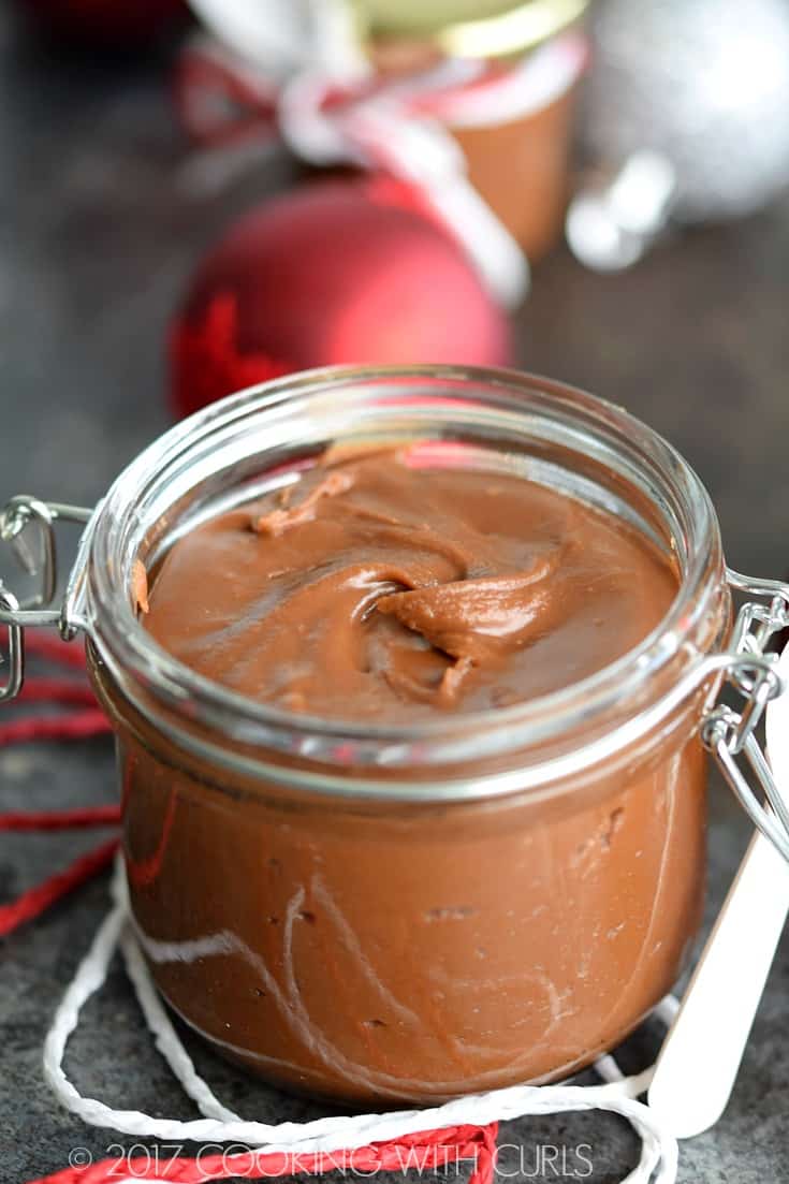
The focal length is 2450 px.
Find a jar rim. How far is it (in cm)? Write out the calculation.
Location: (391, 740)
Endpoints: (88, 584), (718, 565)
Size in pixels = √((718 - 88)² + (584 - 565)²) = 630 px
Real size ≈ 8.0 cm
Distance from the camera = focal length × real size / size in pixels = 2450 × 8.0 / 630 = 31.1 cm
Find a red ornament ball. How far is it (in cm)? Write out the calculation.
Location: (332, 292)
Endpoints: (175, 321), (471, 268)
Size in pixels = √((471 - 175)² + (321 - 268)²) = 301 px
Real size ≈ 5.6 cm
Distance from the camera = focal length × real size / size in pixels = 2450 × 5.6 / 301 = 45.6 cm
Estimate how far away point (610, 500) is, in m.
0.353
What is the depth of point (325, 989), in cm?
31.1
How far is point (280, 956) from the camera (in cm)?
31.1
